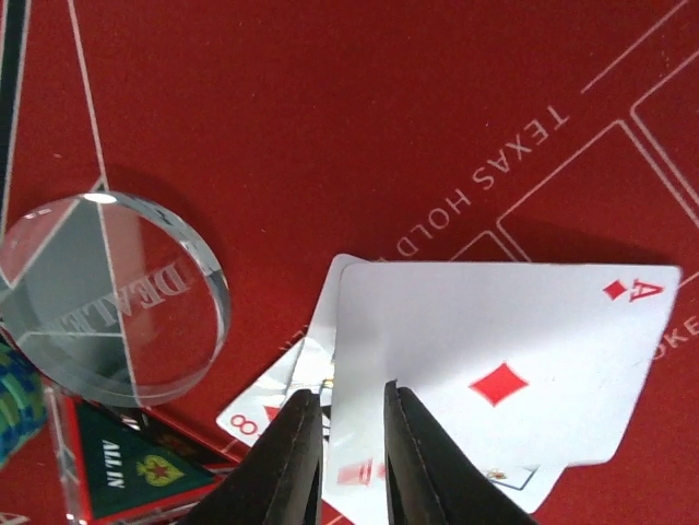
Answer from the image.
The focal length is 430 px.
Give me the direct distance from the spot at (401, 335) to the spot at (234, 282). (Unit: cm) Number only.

4.7

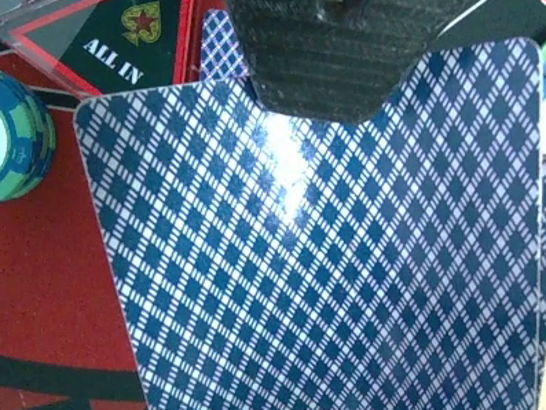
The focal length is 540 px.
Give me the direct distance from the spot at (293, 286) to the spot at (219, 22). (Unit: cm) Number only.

11.9

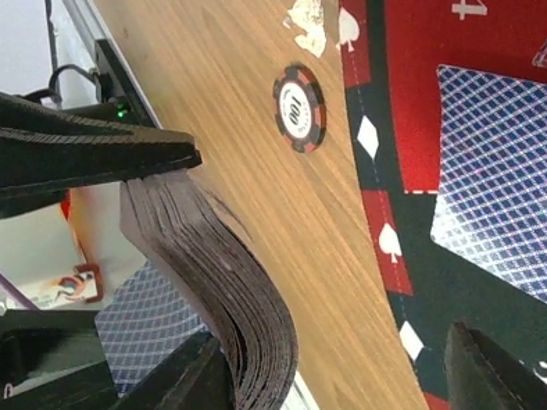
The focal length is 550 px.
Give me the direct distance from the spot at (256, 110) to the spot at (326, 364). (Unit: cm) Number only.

14.1

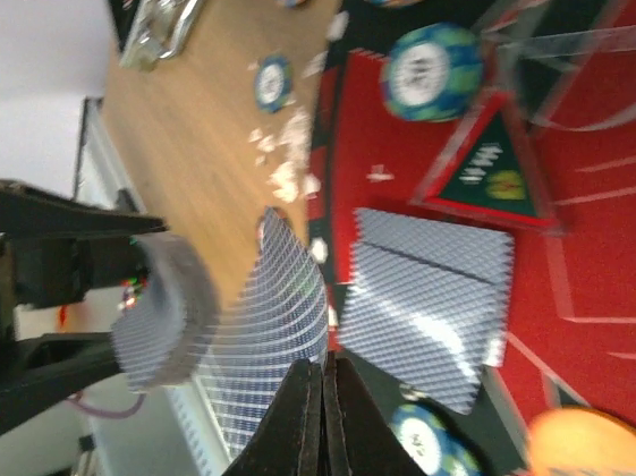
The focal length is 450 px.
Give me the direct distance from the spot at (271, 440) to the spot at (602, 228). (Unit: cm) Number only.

15.0

